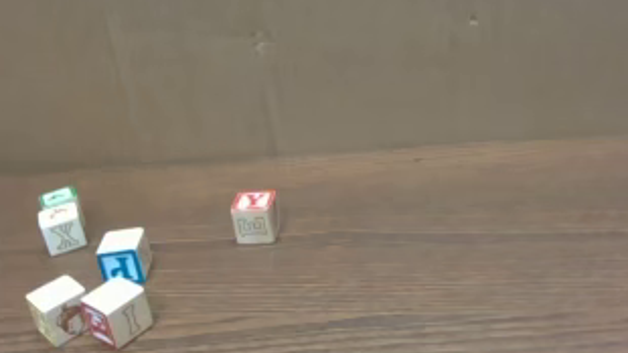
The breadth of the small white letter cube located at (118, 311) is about four centimetres.
